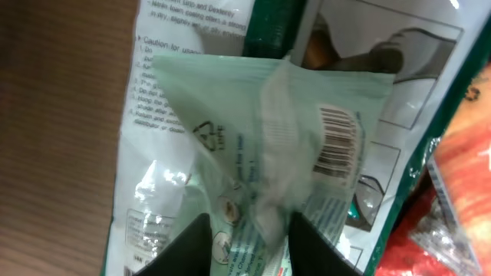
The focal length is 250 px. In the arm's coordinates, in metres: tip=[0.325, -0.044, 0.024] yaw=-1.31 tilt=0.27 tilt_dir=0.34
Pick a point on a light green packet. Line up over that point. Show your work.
Light green packet: at (268, 112)
Spot straight below the gripper: (244, 226)
Offset right in the picture ≈ 0.008 m
Offset up in the picture ≈ 0.045 m
Picture right, in the arm's axes = (cos(yaw), sin(yaw)) = (cos(-1.31), sin(-1.31)) = (0.258, -0.966)
Picture up, in the arm's axes = (-sin(yaw), cos(yaw)) = (0.966, 0.258)
Move = offset right * picture right + offset up * picture up = 0.008 * (0.258, -0.966) + 0.045 * (0.966, 0.258) = (0.046, 0.004) m
Target = tip + move = (0.325, -0.044) + (0.046, 0.004) = (0.371, -0.040) m
Distance to move = sqrt(0.046^2 + 0.004^2) = 0.046 m
Lined up already (within 0.02 m)? 0.046 >= 0.02, so no
